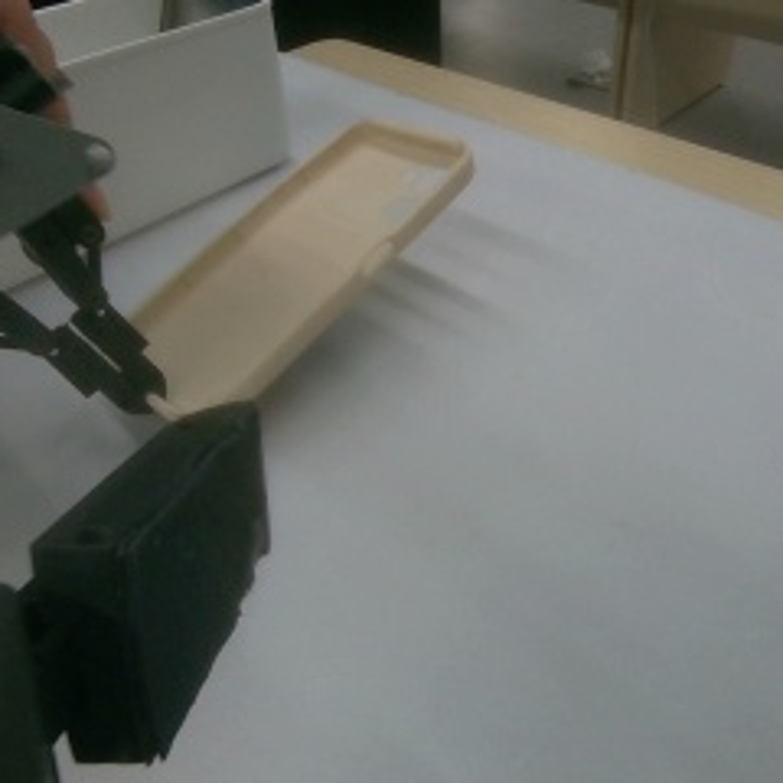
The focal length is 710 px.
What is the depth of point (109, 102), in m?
0.349
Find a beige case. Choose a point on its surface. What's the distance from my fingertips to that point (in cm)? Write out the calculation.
Where the fingertips would meet: pixel (525, 433), depth ≈ 11.2 cm
Beige case: pixel (243, 311), depth ≈ 30.0 cm
Ahead = object depth - fingertip depth = 30.0 - 11.2 = 18.8 cm
Right of the fingertips ≈ -10.4 cm
Down from the fingertips ≈ -4.0 cm
Straight-line distance = √(ahead² + right² + down²) = √(18.8² + (-10.4)² + (-4.0)²) = 21.9 cm
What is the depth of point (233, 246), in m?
0.322
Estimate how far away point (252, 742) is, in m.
0.202
